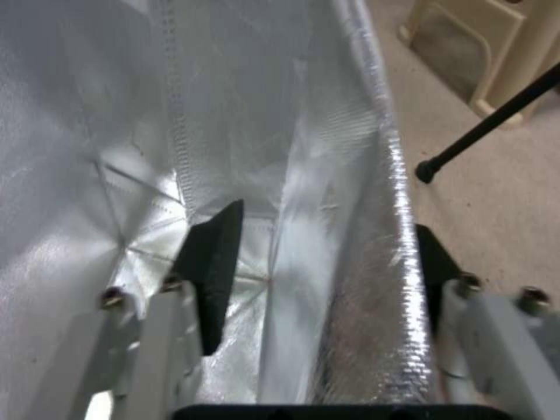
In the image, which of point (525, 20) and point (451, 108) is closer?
point (525, 20)

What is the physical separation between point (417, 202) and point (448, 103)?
0.298 meters

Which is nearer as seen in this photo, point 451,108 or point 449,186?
point 449,186

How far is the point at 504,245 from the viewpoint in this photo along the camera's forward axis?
1.429 feet

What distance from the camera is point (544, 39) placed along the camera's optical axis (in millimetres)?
493

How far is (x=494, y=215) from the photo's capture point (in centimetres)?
47.0

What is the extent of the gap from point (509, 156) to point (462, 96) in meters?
0.156

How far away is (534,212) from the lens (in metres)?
0.482

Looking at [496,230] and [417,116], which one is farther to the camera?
[417,116]

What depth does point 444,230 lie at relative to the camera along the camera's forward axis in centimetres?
44.1

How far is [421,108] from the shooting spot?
63.3cm

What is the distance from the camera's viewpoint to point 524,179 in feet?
1.724

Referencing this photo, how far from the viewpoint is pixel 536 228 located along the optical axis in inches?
18.19

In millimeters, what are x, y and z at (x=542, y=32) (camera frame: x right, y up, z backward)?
(456, 236, -492)

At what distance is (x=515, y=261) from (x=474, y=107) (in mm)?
316

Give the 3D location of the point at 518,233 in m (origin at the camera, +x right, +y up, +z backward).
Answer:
(0.382, -0.024, -0.453)

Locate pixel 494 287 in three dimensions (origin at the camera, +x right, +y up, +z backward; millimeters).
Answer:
(300, -79, -397)

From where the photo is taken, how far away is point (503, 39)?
21.23 inches

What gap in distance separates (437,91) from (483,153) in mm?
173

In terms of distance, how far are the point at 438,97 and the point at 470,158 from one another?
0.168 meters

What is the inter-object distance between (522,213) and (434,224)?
6.66 inches
